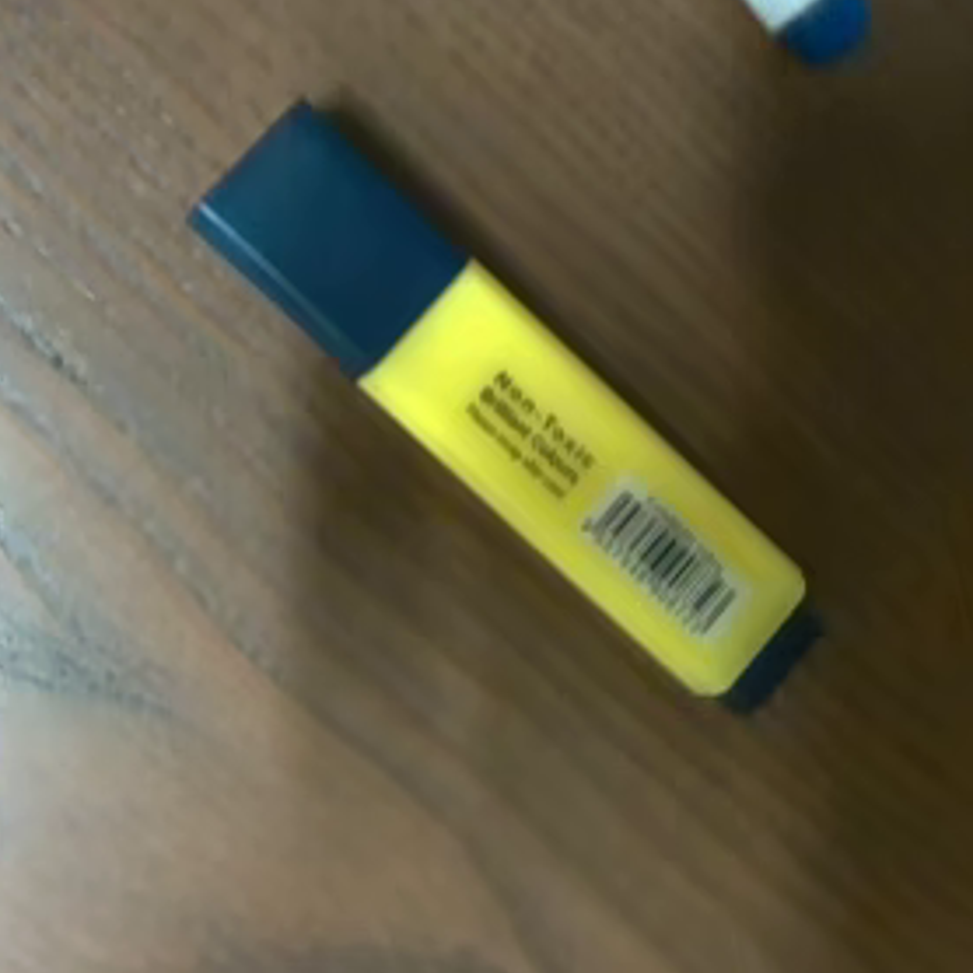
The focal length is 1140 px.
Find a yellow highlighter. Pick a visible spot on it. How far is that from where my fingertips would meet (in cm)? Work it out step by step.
Where the fingertips would meet: at (494, 783), depth ≈ 9.5 cm
Yellow highlighter: at (316, 229), depth ≈ 15.7 cm
Ahead = object depth - fingertip depth = 15.7 - 9.5 = 6.2 cm
Right of the fingertips ≈ -2.5 cm
Down from the fingertips ≈ -5.4 cm
Distance = √(ahead² + right² + down²) = √(6.2² + (-2.5)² + (-5.4)²) = 8.6 cm
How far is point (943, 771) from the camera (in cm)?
20.2
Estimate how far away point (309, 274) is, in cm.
15.7
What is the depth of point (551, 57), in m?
0.181
